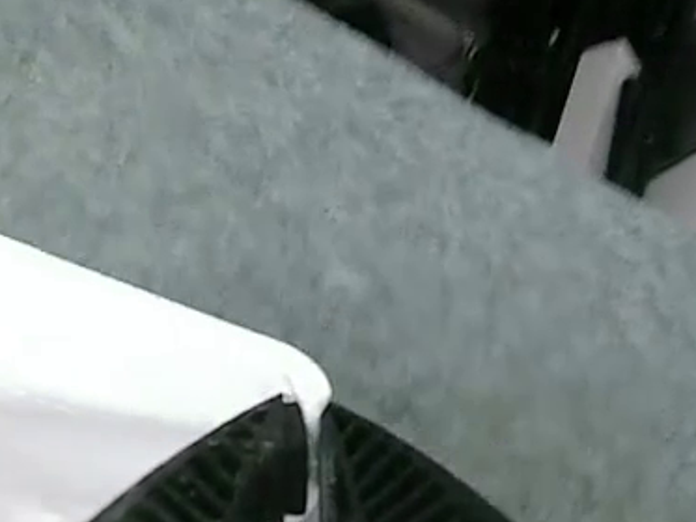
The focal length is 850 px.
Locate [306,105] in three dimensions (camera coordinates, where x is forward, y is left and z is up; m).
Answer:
(0.341, 0.016, 0.062)

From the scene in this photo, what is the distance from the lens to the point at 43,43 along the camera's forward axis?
0.319 meters

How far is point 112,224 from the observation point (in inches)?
12.00

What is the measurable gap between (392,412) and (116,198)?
0.419 feet

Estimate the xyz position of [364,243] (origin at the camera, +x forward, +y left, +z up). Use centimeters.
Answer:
(32.9, -0.7, 0.7)

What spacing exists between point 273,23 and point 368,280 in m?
0.113

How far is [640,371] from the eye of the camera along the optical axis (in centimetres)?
34.9

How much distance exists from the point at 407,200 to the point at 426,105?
0.045m

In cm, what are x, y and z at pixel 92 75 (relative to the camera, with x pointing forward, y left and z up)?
(32.0, 9.5, 6.9)

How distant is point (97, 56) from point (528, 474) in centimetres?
22.8

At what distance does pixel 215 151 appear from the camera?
0.324m

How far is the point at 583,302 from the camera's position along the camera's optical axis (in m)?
0.350

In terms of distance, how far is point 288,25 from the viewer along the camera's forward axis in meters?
0.350

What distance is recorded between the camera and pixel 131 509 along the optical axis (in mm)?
103

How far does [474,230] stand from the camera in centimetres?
34.5

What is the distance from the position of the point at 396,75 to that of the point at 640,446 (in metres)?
0.182

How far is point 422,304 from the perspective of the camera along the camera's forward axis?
1.080 feet

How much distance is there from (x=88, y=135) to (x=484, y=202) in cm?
15.7
